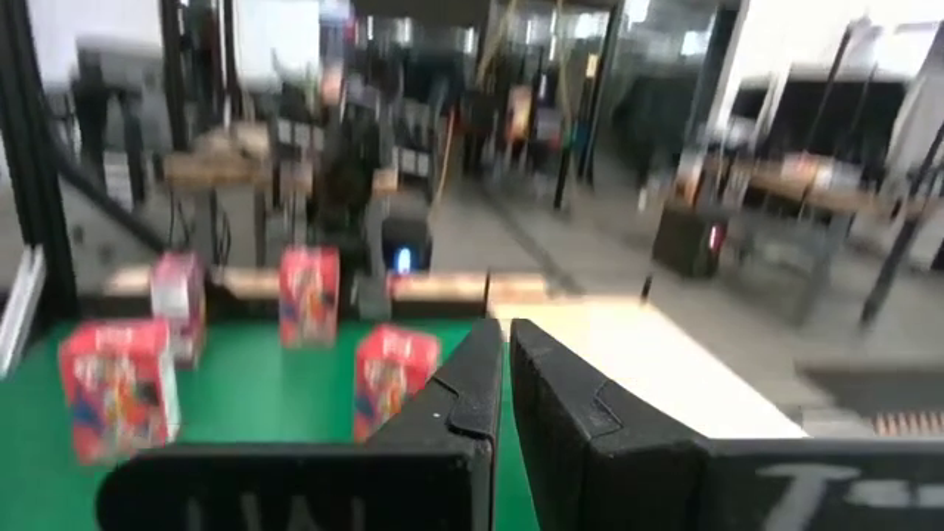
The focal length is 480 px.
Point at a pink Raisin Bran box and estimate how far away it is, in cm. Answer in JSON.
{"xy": [179, 304], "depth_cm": 54.4}
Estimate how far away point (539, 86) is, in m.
4.255
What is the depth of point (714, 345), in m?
2.459
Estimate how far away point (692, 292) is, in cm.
312.6
